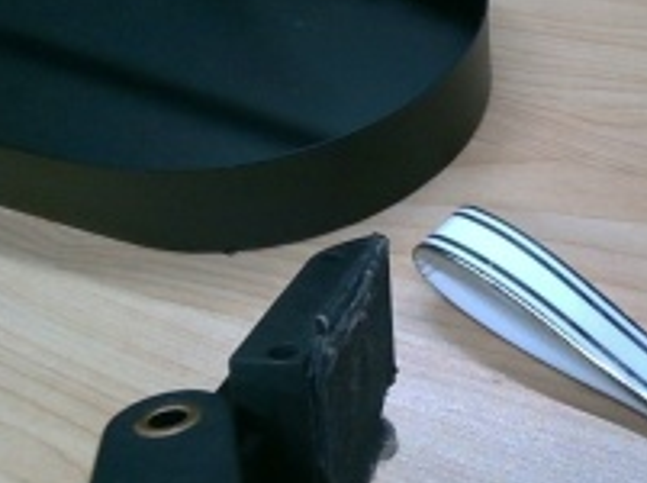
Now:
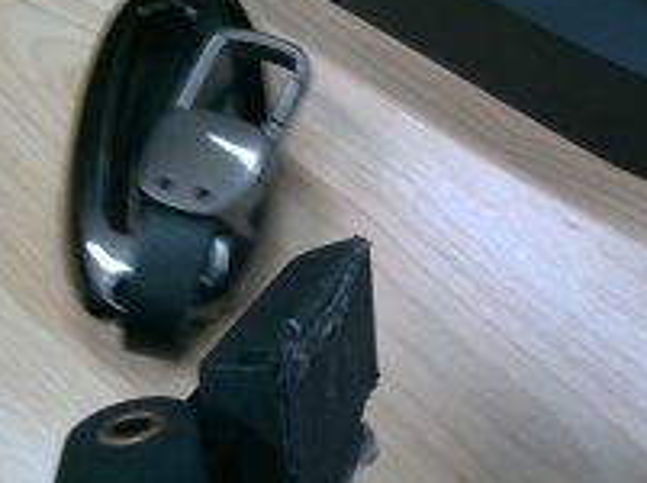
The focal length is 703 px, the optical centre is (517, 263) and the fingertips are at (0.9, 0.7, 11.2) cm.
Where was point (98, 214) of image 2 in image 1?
out of view
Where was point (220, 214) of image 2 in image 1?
out of view
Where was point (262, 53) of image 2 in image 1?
out of view
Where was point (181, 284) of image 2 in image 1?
out of view
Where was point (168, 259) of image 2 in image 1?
out of view
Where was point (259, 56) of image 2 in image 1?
out of view
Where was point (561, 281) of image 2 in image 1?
[89, 346]
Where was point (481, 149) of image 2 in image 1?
[29, 262]
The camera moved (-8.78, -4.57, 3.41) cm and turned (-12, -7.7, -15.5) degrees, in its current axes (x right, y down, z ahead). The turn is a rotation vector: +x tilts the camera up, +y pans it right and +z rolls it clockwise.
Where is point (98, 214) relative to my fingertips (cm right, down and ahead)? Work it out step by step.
In image 1: out of view, so can't triangulate
Estimated depth ≈ 13.1 cm
Right of the camera = (x - centre x) * depth / focal length = (98 - 517) * 13.1 / 703 = -7.8 cm
Down from the camera = (y - centre y) * depth / focal length = (214 - 263) * 13.1 / 703 = -0.9 cm
Offset = (right, down, depth) - fingertips = (-7.8, -0.9, 13.1) - (0.9, 0.7, 11.2) = (-8.7, -1.6, 1.9) cm
Between the fingers? no
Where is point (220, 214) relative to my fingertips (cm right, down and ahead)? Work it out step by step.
In image 1: out of view, so can't triangulate
Estimated depth ≈ 12.3 cm
Right of the camera = (x - centre x) * depth / focal length = (220 - 517) * 12.3 / 703 = -5.2 cm
Down from the camera = (y - centre y) * depth / focal length = (214 - 263) * 12.3 / 703 = -0.9 cm
Offset = (right, down, depth) - fingertips = (-5.2, -0.9, 12.3) - (0.9, 0.7, 11.2) = (-6.1, -1.6, 1.1) cm
Between the fingers? no
